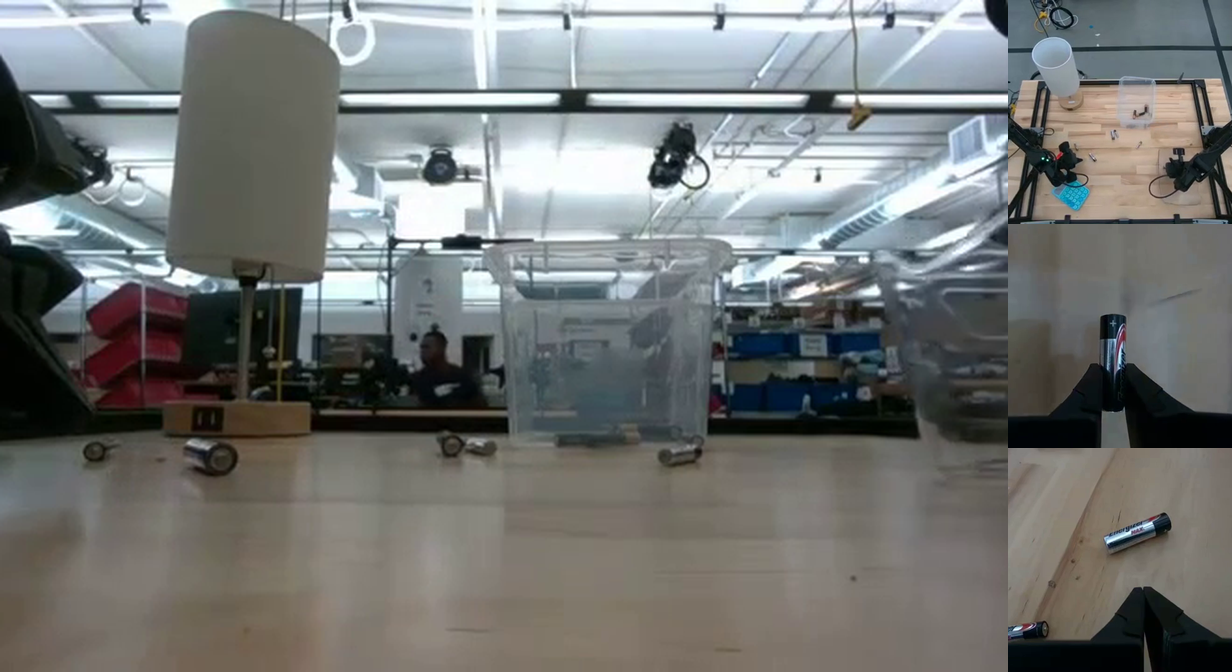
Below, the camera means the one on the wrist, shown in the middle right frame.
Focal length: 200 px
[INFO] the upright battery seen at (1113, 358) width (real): 0.013 meters.
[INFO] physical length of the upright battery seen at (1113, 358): 0.044 meters.
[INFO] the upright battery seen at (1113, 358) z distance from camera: 0.093 meters.
